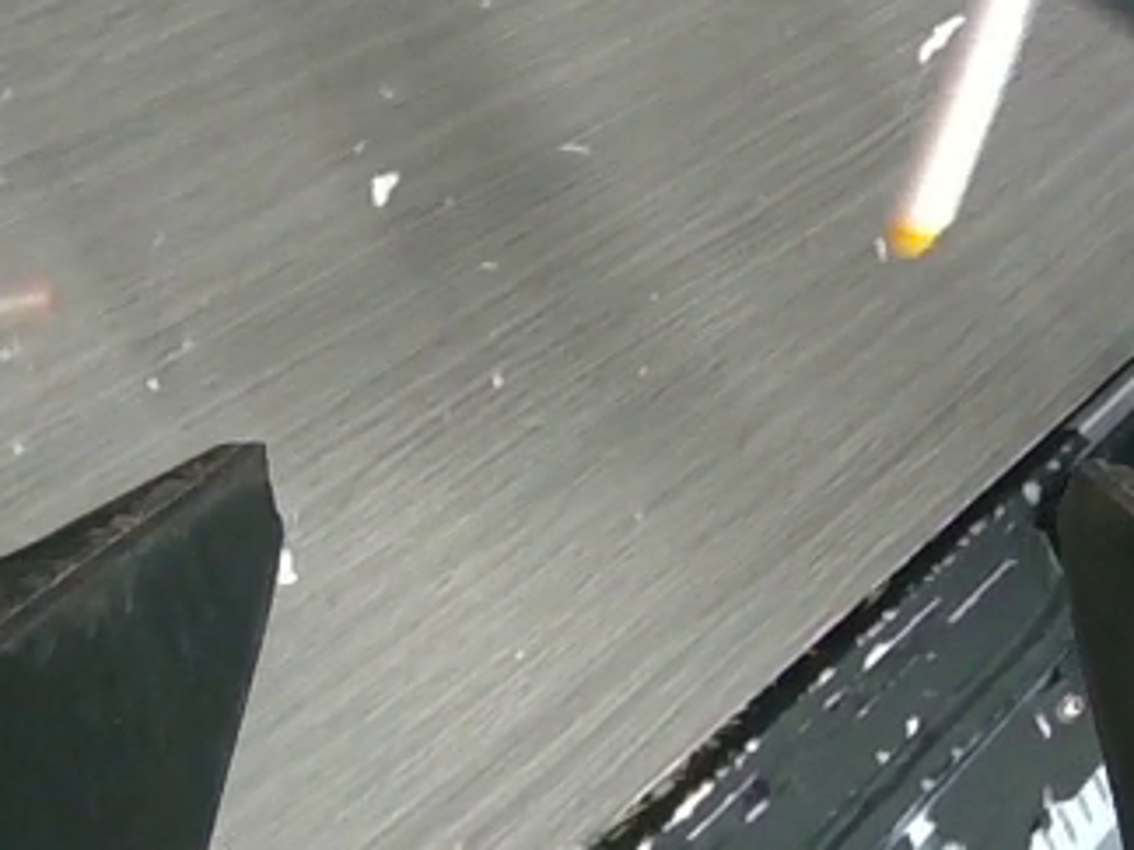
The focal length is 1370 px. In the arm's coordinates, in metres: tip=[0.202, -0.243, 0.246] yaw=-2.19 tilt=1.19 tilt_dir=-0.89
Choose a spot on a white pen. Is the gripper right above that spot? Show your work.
White pen: pixel (978, 64)
Where the gripper would land: (145, 562)
Offset right in the image ≈ 0.073 m
Offset up in the image ≈ 0.074 m
Image right, in the arm's axes = (cos(yaw), sin(yaw)) = (cos(-2.19), sin(-2.19)) = (-0.580, -0.814)
Image up, in the arm's axes = (-sin(yaw), cos(yaw)) = (0.814, -0.580)
Move = offset right × image right + offset up × image up = 0.073 × (-0.580, -0.814) + 0.074 × (0.814, -0.580) = (0.018, -0.102) m
Goal = tip + move = (0.202, -0.243) + (0.018, -0.102) = (0.220, -0.345) m
Length of the move = √(0.018² + (-0.102)²) = 0.104 m
Lined up (within 0.02 m)? 0.104 ≥ 0.02, so no
